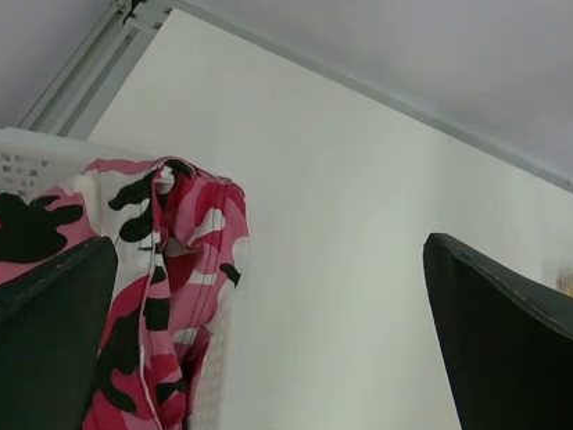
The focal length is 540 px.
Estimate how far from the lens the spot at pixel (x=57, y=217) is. 36.0 centimetres
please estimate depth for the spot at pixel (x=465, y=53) 61.0 centimetres
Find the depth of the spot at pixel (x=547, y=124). 66.3 centimetres
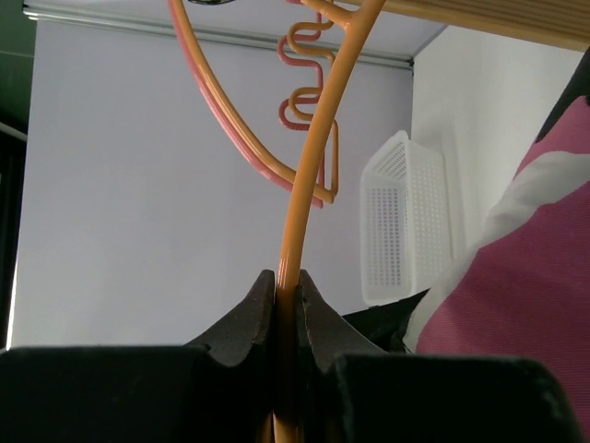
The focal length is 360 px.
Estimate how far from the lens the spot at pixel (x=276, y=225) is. 93.5 centimetres
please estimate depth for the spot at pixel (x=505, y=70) 59.5 centimetres
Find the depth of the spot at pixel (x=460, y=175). 69.9 centimetres
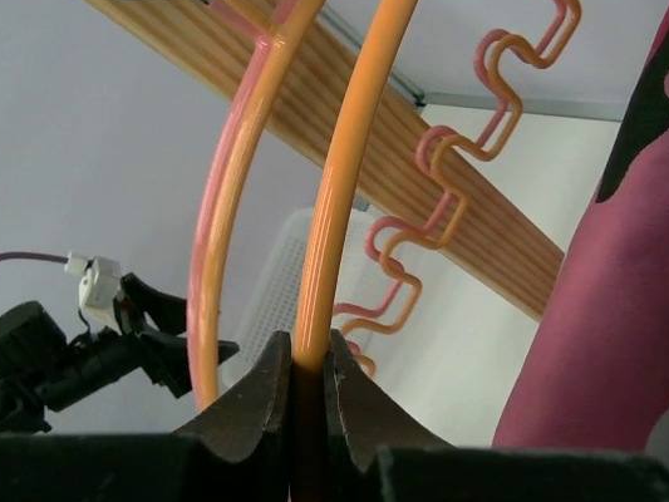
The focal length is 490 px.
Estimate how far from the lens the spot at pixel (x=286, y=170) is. 92.7 centimetres
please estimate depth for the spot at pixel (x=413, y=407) 67.3 centimetres
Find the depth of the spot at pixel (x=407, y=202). 24.4 centimetres
